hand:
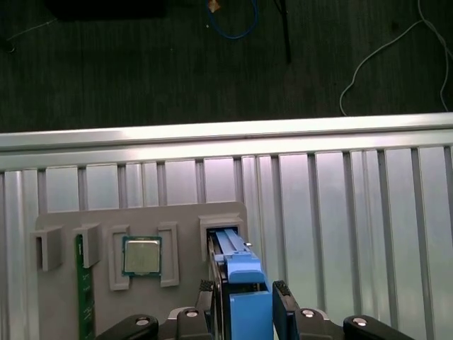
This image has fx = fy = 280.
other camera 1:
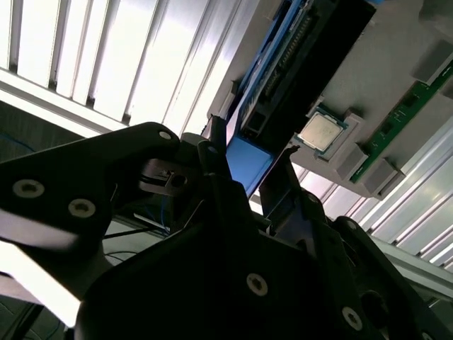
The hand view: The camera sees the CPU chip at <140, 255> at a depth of 10 in.
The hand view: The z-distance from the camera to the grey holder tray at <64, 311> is 11 in.
